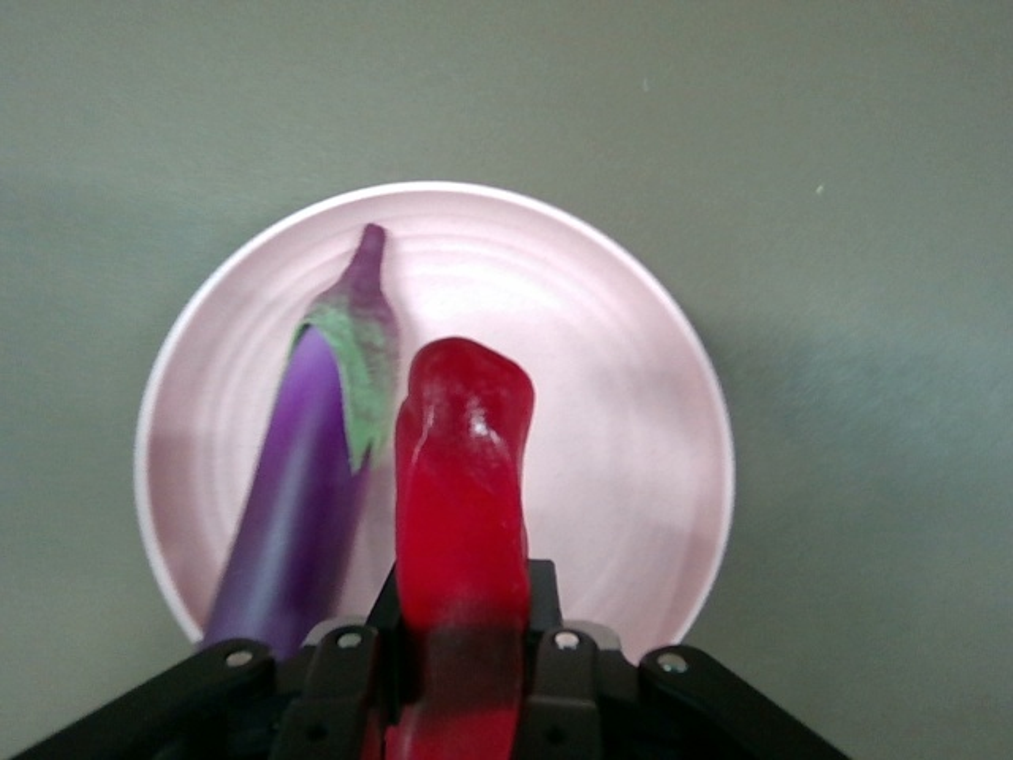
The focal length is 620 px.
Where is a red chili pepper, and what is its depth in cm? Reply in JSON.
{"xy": [466, 410], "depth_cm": 12.0}
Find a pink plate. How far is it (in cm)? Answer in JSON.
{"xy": [627, 459], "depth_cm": 22.1}
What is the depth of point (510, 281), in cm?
21.4
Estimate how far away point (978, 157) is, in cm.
21.6
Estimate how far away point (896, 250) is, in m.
0.22
